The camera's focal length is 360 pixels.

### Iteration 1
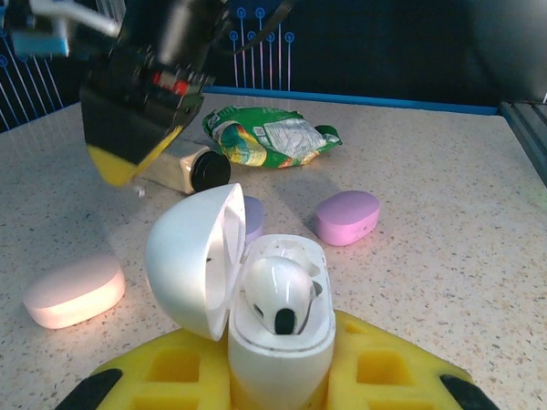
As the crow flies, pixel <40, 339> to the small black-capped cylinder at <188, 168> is 17.9 cm.

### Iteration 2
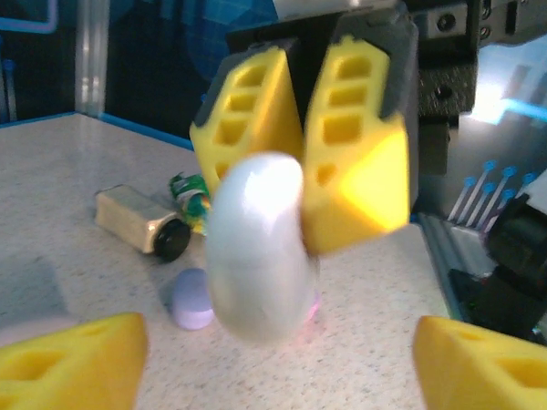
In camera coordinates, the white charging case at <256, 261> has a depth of 7.3 cm.
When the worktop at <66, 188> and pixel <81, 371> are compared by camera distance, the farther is the worktop at <66, 188>.
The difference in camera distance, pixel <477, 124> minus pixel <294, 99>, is 49.9 cm.
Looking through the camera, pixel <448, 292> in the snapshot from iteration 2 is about 45.5 cm away.
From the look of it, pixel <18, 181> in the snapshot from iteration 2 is 43.6 cm from the camera.
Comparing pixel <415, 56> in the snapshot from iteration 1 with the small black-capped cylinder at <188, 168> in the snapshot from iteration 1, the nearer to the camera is the small black-capped cylinder at <188, 168> in the snapshot from iteration 1.
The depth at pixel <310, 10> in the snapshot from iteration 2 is 13.6 cm.
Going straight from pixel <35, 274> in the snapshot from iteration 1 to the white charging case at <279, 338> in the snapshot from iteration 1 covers 28.0 cm.
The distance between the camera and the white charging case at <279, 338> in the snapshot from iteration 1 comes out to 6.0 cm.
